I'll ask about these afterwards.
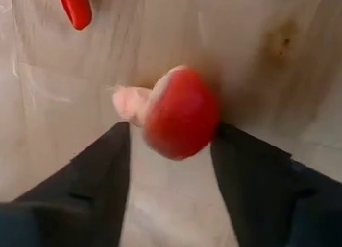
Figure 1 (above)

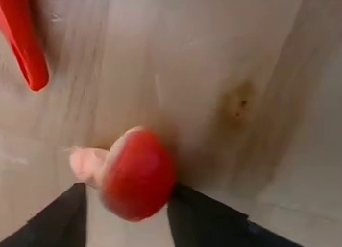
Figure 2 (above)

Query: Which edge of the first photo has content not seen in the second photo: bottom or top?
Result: Bottom
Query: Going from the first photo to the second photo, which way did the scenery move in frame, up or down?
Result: Down
